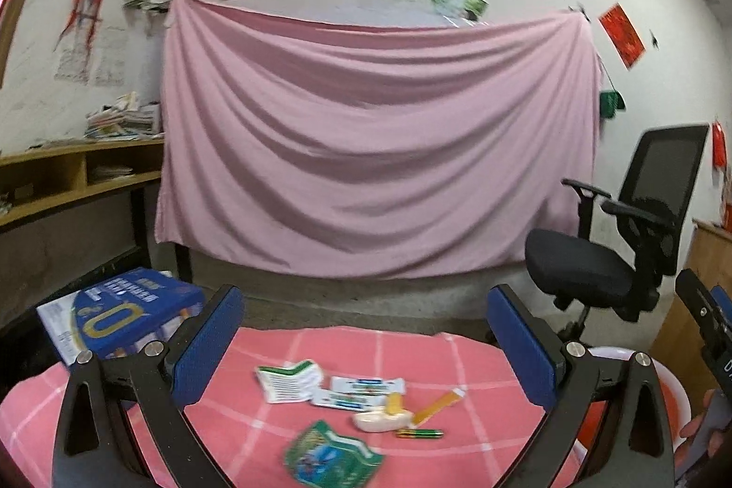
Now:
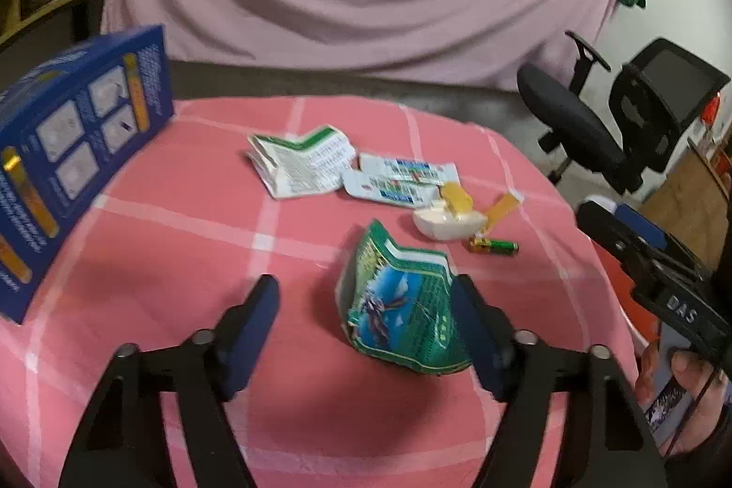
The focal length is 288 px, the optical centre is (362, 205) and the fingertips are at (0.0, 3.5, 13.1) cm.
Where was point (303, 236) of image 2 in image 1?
[281, 423]
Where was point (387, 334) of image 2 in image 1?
[313, 475]
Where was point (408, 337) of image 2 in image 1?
[323, 479]
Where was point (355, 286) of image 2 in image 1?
[298, 451]
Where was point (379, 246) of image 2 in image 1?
[321, 433]
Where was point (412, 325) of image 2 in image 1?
[324, 473]
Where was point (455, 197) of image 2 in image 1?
[393, 402]
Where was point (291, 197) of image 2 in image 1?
[278, 402]
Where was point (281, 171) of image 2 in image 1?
[274, 389]
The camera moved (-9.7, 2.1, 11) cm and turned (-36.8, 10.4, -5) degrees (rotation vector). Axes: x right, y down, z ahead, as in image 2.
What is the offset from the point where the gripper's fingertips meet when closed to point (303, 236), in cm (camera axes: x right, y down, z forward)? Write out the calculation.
Match in image 1: (281, 423)
Lens distortion: too large to triangulate
Depth ≈ 14.9 cm
Right of the camera = (x - centre x) · depth / focal length = (303 - 362) · 14.9 / 288 = -3.1 cm
Down from the camera = (y - centre y) · depth / focal length = (236 - 205) · 14.9 / 288 = 1.6 cm
From the fingertips = (right, down, depth) - fingertips = (-3.1, 1.6, 14.9) - (0.0, 3.5, 13.1) = (-3.1, -1.9, 1.8) cm
Between the fingers? no
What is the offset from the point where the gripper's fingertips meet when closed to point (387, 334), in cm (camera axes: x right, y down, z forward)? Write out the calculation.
Match in image 1: (313, 475)
Lens distortion: too large to triangulate
Depth ≈ 11.2 cm
Right of the camera ≈ 1.1 cm
Down from the camera ≈ 5.4 cm
From the fingertips = (right, down, depth) - fingertips = (1.1, 5.4, 11.2) - (0.0, 3.5, 13.1) = (1.1, 1.9, -1.9) cm
Between the fingers? maybe
